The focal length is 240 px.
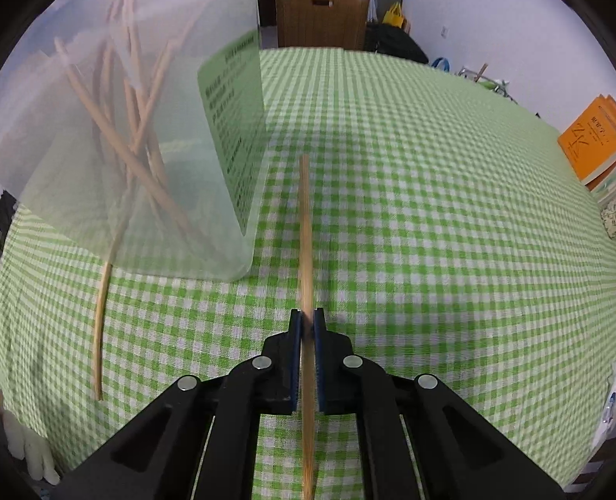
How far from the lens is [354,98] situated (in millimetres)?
283

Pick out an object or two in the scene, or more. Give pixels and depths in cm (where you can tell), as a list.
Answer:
- wooden chopstick (305, 230): 16.8 cm
- green checked tablecloth (427, 230): 19.8 cm
- clear plastic container (145, 152)

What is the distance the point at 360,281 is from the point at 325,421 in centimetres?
10.9

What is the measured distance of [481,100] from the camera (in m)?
0.297

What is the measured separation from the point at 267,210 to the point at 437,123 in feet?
0.875

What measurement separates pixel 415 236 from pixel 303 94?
0.799 feet

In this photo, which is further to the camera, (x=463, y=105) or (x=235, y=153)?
(x=463, y=105)

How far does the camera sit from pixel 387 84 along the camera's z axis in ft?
1.012

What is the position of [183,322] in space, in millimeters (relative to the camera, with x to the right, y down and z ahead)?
(-97, 57, 165)

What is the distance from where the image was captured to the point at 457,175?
0.228 metres

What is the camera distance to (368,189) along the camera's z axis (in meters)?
0.216

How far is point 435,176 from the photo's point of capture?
8.87 inches

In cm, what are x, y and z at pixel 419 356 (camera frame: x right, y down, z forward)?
(8.4, 8.0, 15.5)

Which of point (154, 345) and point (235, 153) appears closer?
point (235, 153)

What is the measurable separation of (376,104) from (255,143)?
0.712ft

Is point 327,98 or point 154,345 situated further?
point 327,98

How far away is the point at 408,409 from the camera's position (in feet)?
0.214

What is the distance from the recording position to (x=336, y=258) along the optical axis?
0.615 ft
